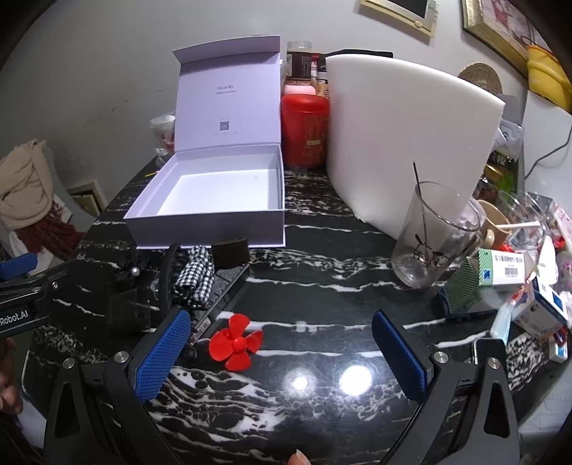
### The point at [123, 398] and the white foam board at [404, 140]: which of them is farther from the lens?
white foam board at [404, 140]

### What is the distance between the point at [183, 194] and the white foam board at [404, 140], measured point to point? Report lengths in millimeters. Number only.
371

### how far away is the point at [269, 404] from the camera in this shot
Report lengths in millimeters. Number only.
155

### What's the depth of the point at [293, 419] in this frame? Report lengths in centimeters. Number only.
14

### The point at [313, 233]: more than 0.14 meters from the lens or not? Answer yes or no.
Yes

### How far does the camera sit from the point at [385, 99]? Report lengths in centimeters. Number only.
21

